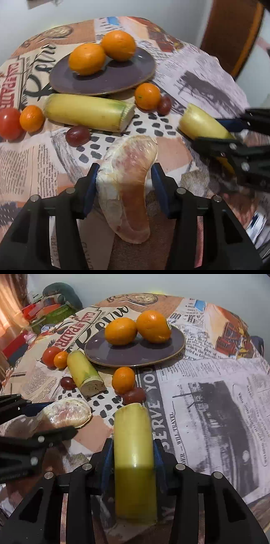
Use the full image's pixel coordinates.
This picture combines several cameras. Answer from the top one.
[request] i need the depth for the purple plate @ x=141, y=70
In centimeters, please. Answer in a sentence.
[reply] The purple plate @ x=141, y=70 sits 19.7 cm from the camera.
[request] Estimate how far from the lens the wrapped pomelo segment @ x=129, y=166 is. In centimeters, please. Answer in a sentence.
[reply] The wrapped pomelo segment @ x=129, y=166 appears at a camera distance of 10.7 cm.
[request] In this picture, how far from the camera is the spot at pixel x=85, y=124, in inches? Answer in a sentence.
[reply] In camera coordinates, the spot at pixel x=85, y=124 has a depth of 5.2 in.
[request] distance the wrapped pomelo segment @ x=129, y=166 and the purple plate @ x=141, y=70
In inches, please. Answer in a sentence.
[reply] The straight-line distance between the wrapped pomelo segment @ x=129, y=166 and the purple plate @ x=141, y=70 is 6.4 in.
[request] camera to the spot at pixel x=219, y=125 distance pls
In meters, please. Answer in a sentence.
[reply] Measured from the camera, the spot at pixel x=219, y=125 is 0.123 m away.
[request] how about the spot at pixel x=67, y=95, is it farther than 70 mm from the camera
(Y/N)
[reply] Y
